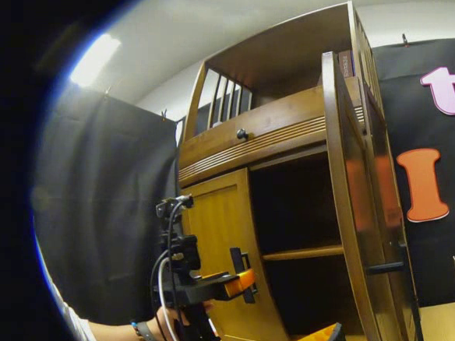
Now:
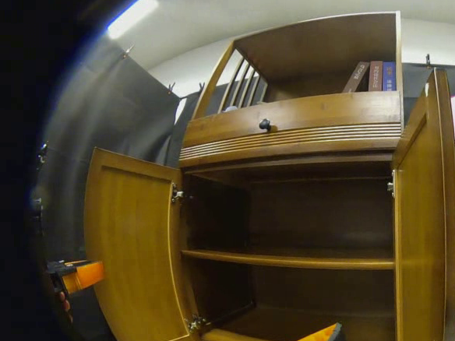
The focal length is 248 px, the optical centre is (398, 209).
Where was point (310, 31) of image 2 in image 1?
[273, 37]
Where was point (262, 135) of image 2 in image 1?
[243, 144]
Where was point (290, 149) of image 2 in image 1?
[268, 151]
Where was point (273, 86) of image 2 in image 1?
[257, 94]
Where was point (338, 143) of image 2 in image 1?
[308, 137]
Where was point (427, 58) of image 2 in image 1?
[403, 38]
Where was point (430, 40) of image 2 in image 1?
[407, 20]
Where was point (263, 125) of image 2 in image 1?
[241, 135]
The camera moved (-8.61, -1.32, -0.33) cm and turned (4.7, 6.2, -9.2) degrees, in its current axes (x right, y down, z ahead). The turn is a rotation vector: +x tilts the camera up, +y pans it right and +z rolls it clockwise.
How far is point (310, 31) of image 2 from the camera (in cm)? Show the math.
In image 1: (273, 37)
Lens distortion: too large to triangulate
Estimated depth: about 56.4 cm
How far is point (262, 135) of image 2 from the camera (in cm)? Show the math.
In image 1: (243, 144)
Lens distortion: too large to triangulate
Estimated depth: about 43.4 cm
